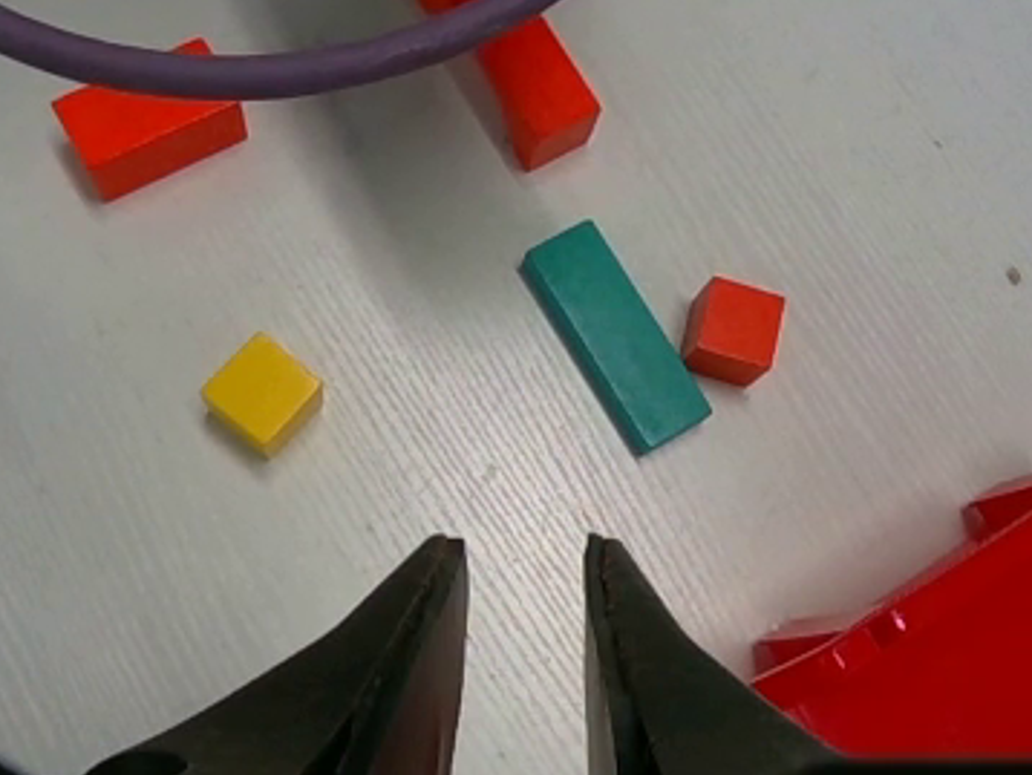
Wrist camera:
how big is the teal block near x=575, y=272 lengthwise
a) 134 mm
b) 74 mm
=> b
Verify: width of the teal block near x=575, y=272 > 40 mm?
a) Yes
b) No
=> b
